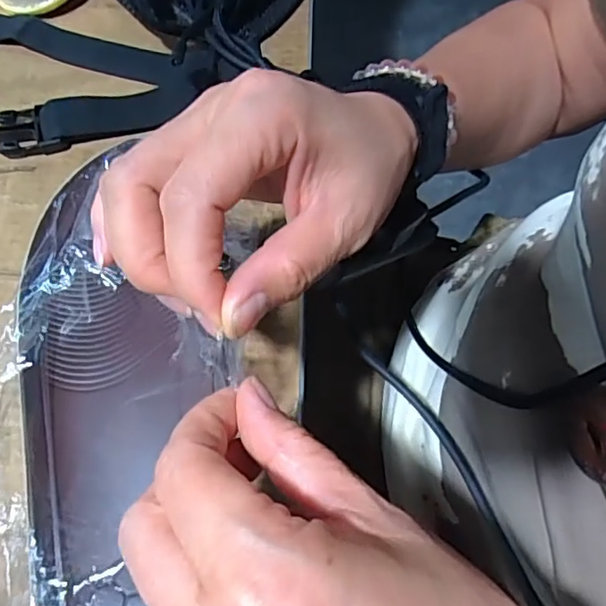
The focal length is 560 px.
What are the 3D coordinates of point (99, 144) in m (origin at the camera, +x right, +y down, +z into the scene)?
(-0.131, -0.102, 0.339)

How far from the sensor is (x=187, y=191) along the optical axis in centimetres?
15.6

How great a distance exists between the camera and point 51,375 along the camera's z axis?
25.4cm

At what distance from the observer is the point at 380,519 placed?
0.508 feet

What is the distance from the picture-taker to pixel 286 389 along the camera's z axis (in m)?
0.282

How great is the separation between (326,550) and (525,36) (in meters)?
0.307

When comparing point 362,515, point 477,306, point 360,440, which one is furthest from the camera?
point 360,440

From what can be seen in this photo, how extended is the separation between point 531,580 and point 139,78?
1.211 ft

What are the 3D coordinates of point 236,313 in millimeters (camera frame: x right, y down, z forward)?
(-21, 2, 168)

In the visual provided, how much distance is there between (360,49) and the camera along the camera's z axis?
1613 mm

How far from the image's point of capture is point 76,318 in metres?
0.260

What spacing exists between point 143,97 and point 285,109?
233mm

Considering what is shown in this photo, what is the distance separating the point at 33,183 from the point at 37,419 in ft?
0.498

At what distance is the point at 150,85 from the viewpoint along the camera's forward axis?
1.198 feet

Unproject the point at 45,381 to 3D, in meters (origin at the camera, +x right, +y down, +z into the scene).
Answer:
(-0.121, 0.036, 0.253)

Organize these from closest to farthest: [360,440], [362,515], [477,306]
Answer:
1. [362,515]
2. [477,306]
3. [360,440]

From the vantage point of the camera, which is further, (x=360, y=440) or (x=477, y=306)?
(x=360, y=440)

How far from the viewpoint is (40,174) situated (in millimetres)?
324

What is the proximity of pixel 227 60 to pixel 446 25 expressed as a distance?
1596 mm

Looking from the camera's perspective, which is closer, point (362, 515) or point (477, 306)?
point (362, 515)

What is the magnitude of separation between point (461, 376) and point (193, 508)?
216mm

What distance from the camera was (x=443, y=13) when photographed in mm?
1687
